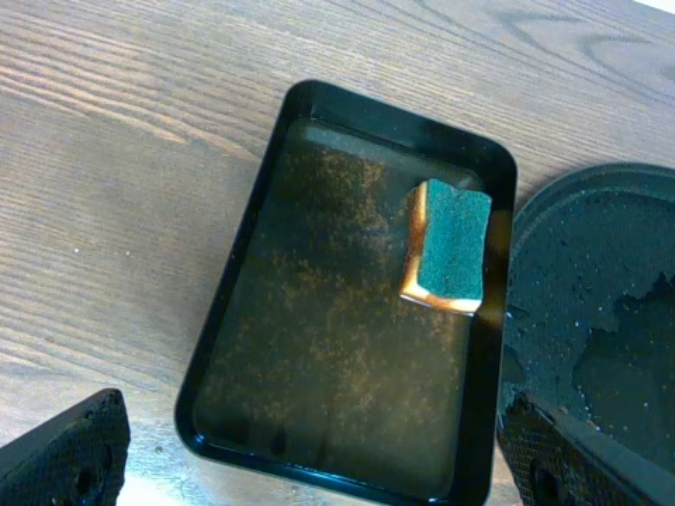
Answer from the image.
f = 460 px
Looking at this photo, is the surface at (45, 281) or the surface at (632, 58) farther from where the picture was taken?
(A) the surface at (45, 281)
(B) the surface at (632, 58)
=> B
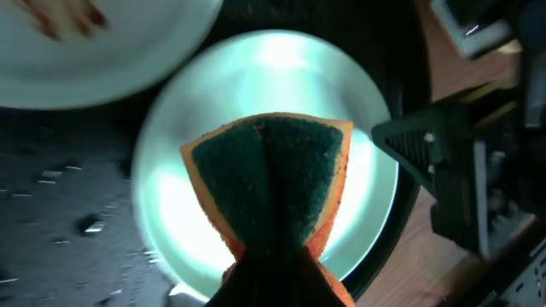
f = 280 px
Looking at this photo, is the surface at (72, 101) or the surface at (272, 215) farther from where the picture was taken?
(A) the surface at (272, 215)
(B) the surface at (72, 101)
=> B
